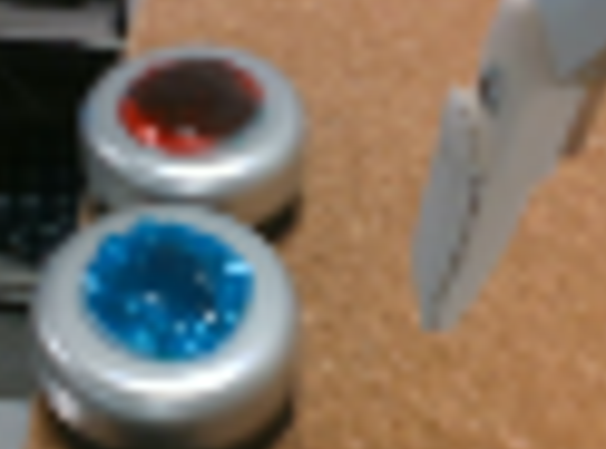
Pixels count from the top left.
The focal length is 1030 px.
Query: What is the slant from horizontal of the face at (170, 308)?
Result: 9 degrees.
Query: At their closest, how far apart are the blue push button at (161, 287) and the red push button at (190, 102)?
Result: 3cm.
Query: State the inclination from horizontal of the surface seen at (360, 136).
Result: 0 degrees.
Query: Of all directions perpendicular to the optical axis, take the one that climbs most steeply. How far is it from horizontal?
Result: 45 degrees.
